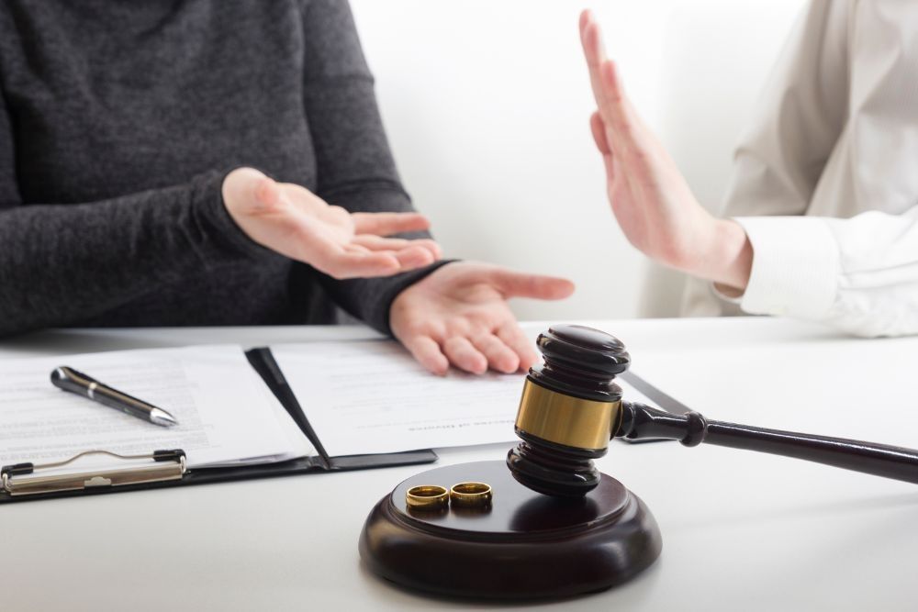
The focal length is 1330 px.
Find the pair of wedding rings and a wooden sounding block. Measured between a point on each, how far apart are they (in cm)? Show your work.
Pair of wedding rings: pixel (449, 496), depth ~ 58.1 cm
Wooden sounding block: pixel (510, 538), depth ~ 55.2 cm
Difference across the image ~ 2.9 cm
Depth difference = 58.1 - 55.2 = 2.9 cm
Distance = sqrt(difference across the image**2 + depth difference**2) = sqrt(2.9**2 + 2.9**2) = 4.1 cm
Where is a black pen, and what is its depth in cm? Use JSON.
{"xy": [109, 396], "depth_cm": 74.3}
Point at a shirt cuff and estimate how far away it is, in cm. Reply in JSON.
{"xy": [790, 266], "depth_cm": 97.5}
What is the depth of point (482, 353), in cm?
86.2
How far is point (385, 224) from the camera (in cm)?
99.3
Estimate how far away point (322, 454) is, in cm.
69.4
